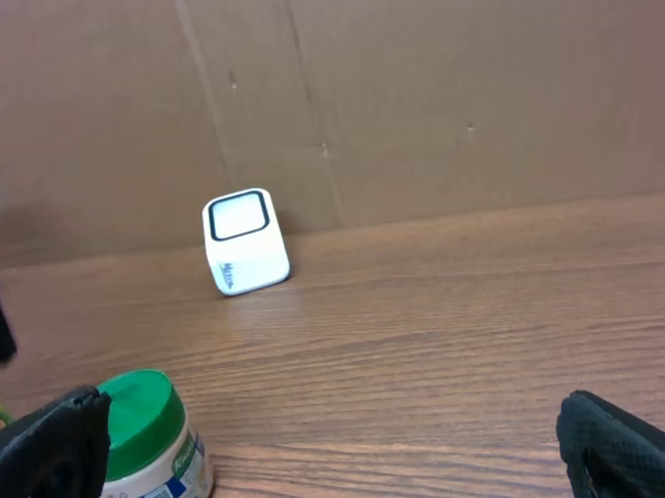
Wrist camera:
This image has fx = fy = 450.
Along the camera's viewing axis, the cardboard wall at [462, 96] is 537 millimeters out.
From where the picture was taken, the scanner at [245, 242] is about 525 millimeters away.
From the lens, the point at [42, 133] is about 702 millimeters away.
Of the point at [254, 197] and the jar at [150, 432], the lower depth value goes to the jar at [150, 432].
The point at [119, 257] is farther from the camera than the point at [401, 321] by 329 millimeters.
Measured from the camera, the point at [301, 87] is 577 millimeters away.
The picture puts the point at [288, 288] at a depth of 529 millimeters.
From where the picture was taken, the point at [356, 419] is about 329 millimeters away.
